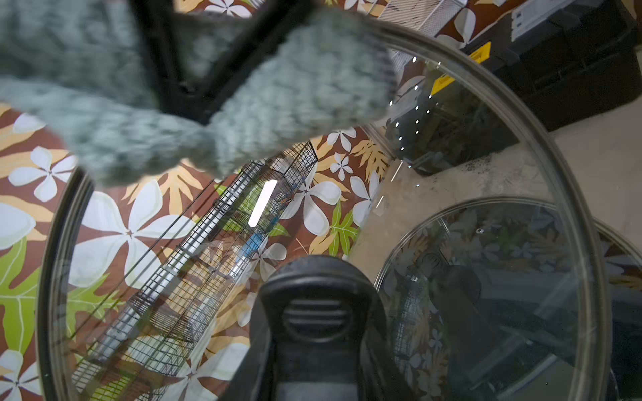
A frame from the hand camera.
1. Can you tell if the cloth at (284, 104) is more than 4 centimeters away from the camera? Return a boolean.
true
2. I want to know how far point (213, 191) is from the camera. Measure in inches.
Maybe 22.7 inches.
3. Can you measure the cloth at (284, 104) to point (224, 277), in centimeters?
~57.1 centimeters
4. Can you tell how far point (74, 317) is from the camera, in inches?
I'd estimate 16.5 inches.
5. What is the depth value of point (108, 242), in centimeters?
Maybe 45.9 centimeters.
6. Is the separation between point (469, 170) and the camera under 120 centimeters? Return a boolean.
true
